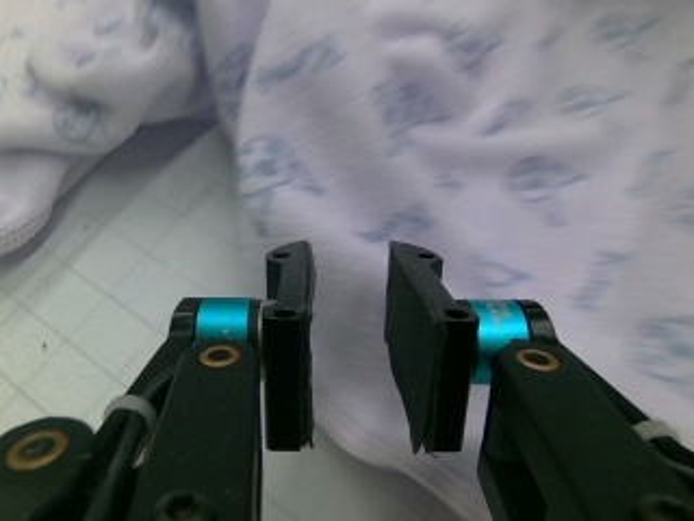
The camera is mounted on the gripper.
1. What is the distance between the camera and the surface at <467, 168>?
17.7 cm.
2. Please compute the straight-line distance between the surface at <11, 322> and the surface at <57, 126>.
7.1 cm.
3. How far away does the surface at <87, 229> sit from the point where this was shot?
16.9 cm.
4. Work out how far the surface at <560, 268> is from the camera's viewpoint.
16.5 cm.
